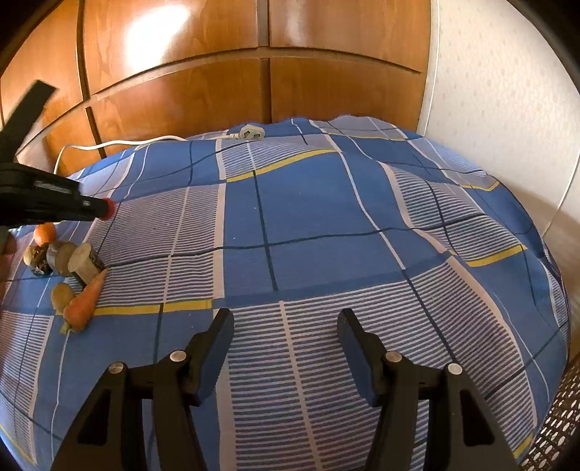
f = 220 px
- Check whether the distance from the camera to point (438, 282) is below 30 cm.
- yes
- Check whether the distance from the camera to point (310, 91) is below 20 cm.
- no
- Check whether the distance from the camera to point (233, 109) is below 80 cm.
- yes
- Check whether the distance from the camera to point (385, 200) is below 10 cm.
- no
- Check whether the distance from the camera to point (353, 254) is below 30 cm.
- yes
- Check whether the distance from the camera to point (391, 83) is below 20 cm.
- no
